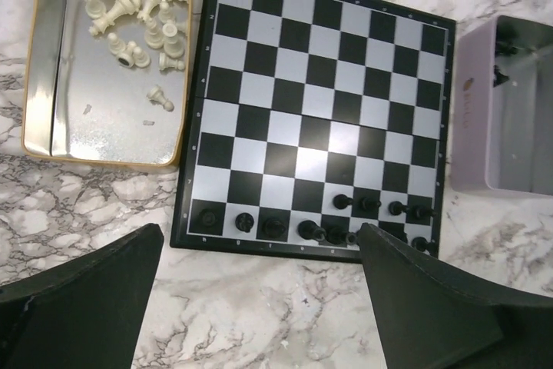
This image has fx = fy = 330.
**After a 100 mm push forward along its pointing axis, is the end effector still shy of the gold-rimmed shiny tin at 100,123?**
yes

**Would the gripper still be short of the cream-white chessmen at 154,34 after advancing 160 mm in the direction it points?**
yes

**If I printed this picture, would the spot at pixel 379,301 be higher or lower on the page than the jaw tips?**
lower

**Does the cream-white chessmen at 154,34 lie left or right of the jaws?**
left

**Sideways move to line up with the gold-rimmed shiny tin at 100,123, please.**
left: 154 mm

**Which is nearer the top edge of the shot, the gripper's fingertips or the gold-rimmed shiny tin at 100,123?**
the gold-rimmed shiny tin at 100,123

